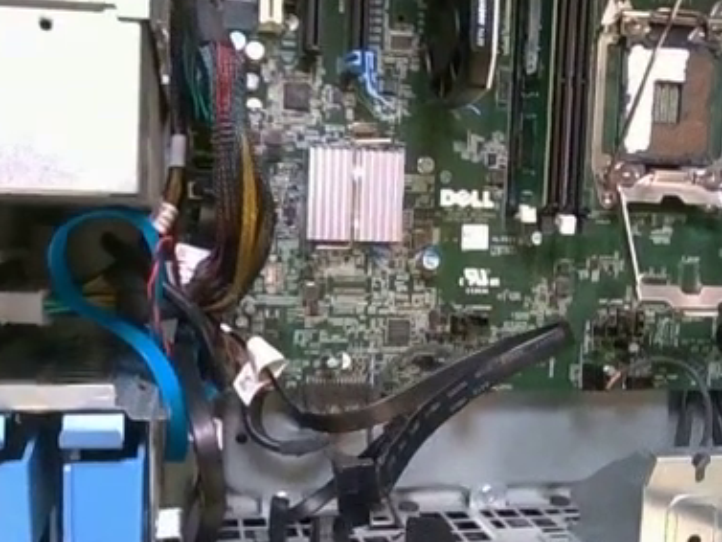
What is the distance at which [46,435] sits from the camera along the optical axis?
21.0cm

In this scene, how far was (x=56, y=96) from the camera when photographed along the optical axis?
182 mm

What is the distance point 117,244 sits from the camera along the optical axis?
0.266m

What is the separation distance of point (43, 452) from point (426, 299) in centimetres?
19.8

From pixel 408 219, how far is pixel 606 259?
0.338ft

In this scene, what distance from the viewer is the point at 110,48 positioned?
0.605 feet

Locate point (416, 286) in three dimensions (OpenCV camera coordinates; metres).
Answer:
(0.025, 0.007, 0.358)

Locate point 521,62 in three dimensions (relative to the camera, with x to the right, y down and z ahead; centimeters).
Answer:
(7.2, -9.4, 35.1)

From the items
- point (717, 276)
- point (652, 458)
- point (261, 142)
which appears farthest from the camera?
point (717, 276)

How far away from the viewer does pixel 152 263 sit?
0.240 m

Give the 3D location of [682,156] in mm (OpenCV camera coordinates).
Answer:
(156, -55, 381)

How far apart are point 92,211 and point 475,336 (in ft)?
0.640

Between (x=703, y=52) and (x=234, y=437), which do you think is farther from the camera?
(x=703, y=52)

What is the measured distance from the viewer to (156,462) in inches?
8.37

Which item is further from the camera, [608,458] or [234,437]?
[608,458]

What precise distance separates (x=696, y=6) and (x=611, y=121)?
2.76 inches

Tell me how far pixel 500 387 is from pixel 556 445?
52 mm

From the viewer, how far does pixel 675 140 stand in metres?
0.380

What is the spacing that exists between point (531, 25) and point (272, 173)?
0.428ft

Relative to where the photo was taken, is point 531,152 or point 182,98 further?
point 531,152

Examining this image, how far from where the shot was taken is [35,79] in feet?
0.593

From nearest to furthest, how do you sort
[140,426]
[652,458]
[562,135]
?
[140,426] < [652,458] < [562,135]

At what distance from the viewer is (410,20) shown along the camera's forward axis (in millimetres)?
348
